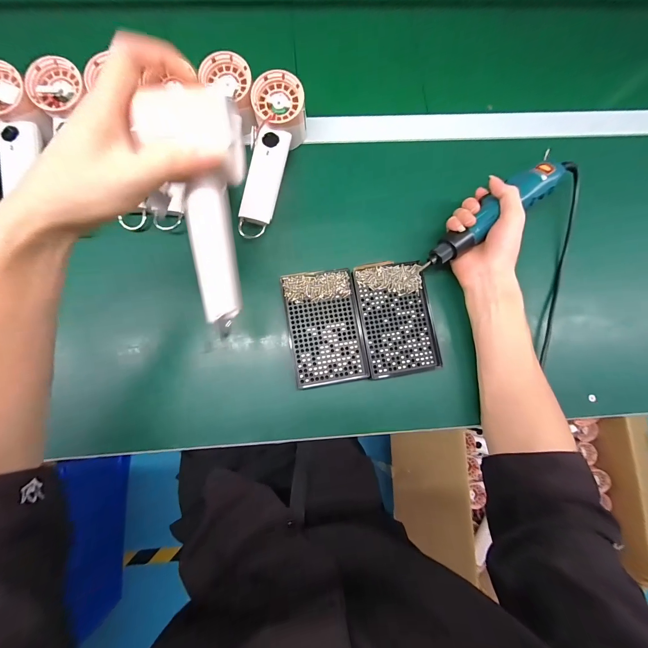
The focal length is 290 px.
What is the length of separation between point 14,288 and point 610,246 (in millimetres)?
894

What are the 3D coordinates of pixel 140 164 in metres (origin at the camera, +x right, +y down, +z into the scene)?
(-0.129, -0.112, 0.206)

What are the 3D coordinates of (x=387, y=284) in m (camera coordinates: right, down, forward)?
(0.080, -0.050, 0.367)

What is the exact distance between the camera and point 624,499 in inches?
31.77

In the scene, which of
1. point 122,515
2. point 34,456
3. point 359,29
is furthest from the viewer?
point 122,515

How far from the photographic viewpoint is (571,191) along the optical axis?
0.399 meters

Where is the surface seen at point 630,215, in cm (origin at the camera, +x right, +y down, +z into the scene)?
(58.2, -20.6, 55.7)

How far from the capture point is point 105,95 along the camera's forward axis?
0.191 meters

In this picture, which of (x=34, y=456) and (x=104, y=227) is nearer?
(x=34, y=456)

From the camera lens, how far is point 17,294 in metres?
0.207

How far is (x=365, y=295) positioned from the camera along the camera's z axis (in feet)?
1.208

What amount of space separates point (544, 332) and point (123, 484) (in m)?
1.261

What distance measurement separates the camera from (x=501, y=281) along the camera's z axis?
0.323 m

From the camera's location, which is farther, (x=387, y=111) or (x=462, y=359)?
(x=387, y=111)

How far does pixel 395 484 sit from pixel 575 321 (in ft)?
2.234

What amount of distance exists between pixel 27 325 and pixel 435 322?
0.413 meters

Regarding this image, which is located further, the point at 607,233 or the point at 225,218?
the point at 607,233

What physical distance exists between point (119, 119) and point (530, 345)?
41.6 centimetres

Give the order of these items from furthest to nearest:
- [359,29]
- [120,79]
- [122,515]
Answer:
1. [122,515]
2. [359,29]
3. [120,79]

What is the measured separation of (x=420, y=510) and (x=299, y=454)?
55.1 cm

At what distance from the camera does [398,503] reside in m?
0.841

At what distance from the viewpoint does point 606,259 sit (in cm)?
60.1

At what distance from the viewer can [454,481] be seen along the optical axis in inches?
29.72
